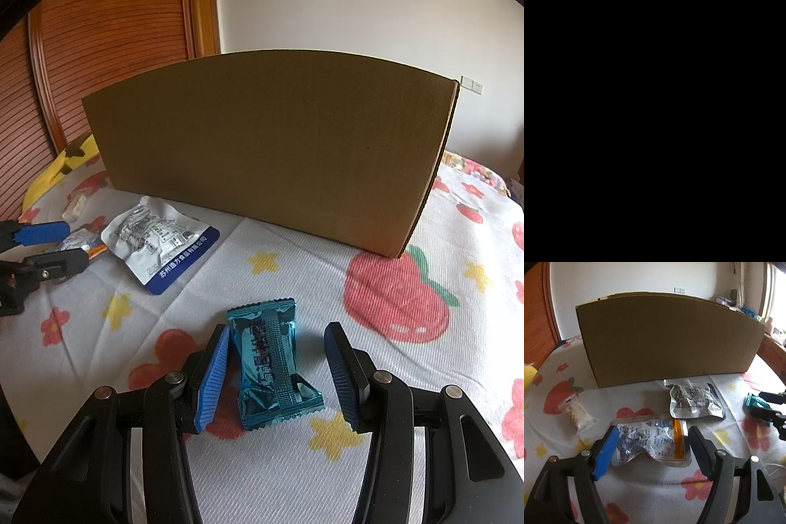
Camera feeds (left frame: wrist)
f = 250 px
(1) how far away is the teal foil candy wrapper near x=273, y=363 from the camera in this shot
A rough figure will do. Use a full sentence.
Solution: From the viewpoint of this photo, the teal foil candy wrapper near x=273, y=363 is 102 millimeters away.
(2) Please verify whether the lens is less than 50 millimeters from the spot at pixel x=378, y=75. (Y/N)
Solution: N
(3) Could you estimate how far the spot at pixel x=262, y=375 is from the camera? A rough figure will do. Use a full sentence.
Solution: From the viewpoint of this photo, the spot at pixel x=262, y=375 is 100 millimeters away.
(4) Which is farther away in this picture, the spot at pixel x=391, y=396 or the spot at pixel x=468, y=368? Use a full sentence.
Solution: From the camera's viewpoint, the farther of the spot at pixel x=391, y=396 and the spot at pixel x=468, y=368 is the spot at pixel x=468, y=368.
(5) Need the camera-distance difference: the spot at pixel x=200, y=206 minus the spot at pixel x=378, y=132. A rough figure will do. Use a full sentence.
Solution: Compared with the spot at pixel x=378, y=132, the spot at pixel x=200, y=206 is farther from the lens by 105 millimeters.
